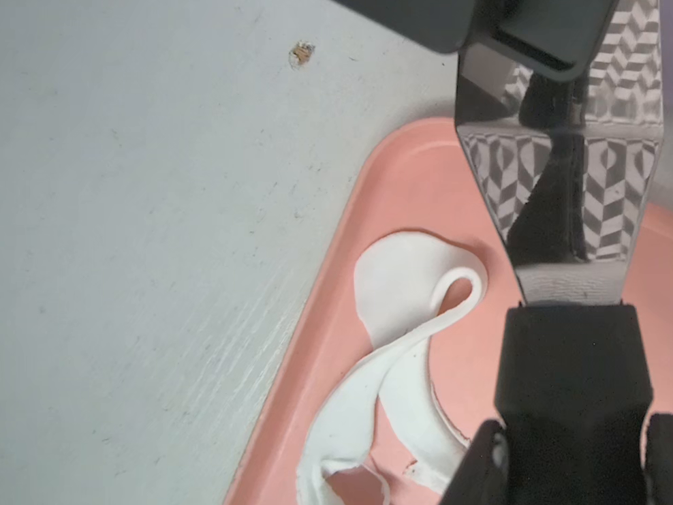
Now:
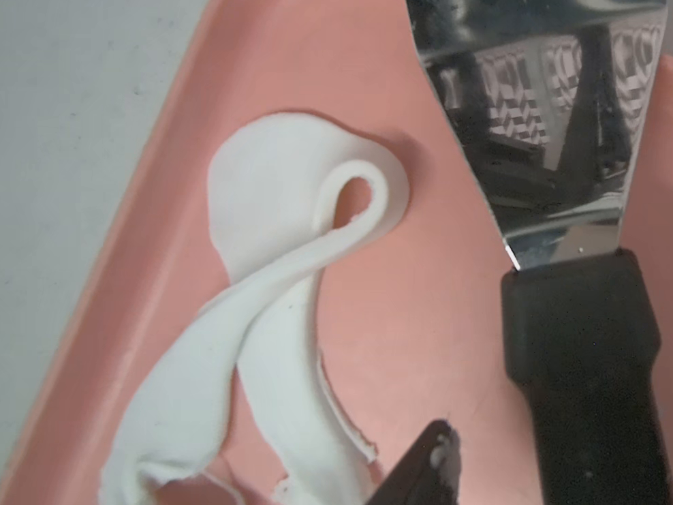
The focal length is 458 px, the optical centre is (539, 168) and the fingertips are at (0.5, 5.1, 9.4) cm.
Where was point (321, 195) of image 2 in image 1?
[437, 288]
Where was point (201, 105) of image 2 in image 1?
[354, 229]
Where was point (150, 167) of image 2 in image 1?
[322, 271]
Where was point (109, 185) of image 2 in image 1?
[283, 280]
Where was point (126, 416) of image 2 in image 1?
[311, 432]
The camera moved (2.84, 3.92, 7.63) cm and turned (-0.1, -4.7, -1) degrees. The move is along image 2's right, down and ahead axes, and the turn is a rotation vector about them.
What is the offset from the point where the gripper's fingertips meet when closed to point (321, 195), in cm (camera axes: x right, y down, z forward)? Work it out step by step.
Same point in image 1: (437, 288)
Lens distortion: small
Corrected for the turn = (437, 288) rotated by (0.1, 4.7, 1) degrees = (474, 284)
Disparity in x = 474 - 321 = 153 px
Pixels from centre = 474 - 539 = -65 px
Depth = (focal length * move right - pixels from centre * move ahead) / disparity = (458 * 2.84 - (-65) * 7.63) / 153 = (1300.72 - (-495.95)) / 153 = 1796.67 / 153 = 11.7 cm
Right of the camera = (x - centre x) * depth / focal length = (321 - 539) * 11.7 / 458 = -5.6 cm
Down from the camera = (y - centre y) * depth / focal length = (195 - 168) * 11.7 / 458 = 0.7 cm
From the fingertips = (right, down, depth) - fingertips = (-5.6, 0.7, 11.7) - (0.5, 5.1, 9.4) = (-6.1, -4.4, 2.3) cm
Is that point where the fingertips would close? no
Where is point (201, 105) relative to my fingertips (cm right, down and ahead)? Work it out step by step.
Same point in image 1: (354, 229)
Lens distortion: small
Corrected for the turn = (354, 229) rotated by (0.1, 4.7, 1) degrees = (395, 224)
Disparity in x = 395 - 201 = 194 px
Pixels from centre = 395 - 539 = -144 px
Depth = (focal length * move right - pixels from centre * move ahead) / disparity = (458 * 2.84 - (-144) * 7.63) / 194 = (1300.72 - (-1098.72)) / 194 = 2399.44 / 194 = 12.4 cm
Right of the camera = (x - centre x) * depth / focal length = (201 - 539) * 12.4 / 458 = -9.2 cm
Down from the camera = (y - centre y) * depth / focal length = (105 - 168) * 12.4 / 458 = -1.7 cm
From the fingertips = (right, down, depth) - fingertips = (-9.2, -1.7, 12.4) - (0.5, 5.1, 9.4) = (-9.7, -6.8, 3.0) cm
Is that point where the fingertips would close? no
